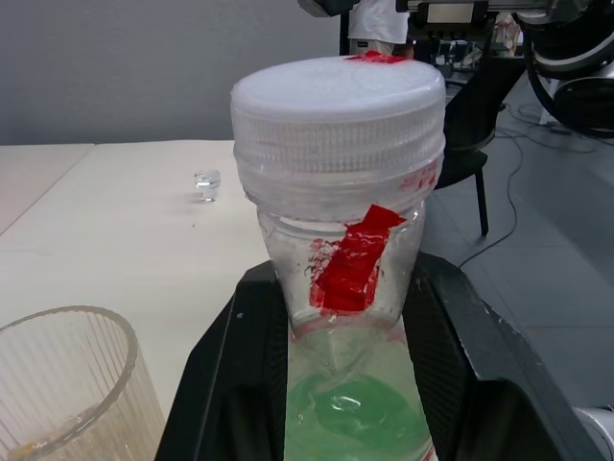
[INFO] depth at the spot at pixel (239, 327): 6.6 cm
[INFO] the spot at pixel (105, 355) distance to camera: 16.2 cm
[INFO] spatial distance the spot at pixel (105, 355) to the spot at pixel (229, 309): 12.4 cm
[INFO] straight-line distance the spot at pixel (544, 43) to the spot at pixel (372, 106): 29.3 cm
[INFO] the spot at pixel (372, 106) camera range: 5.5 cm
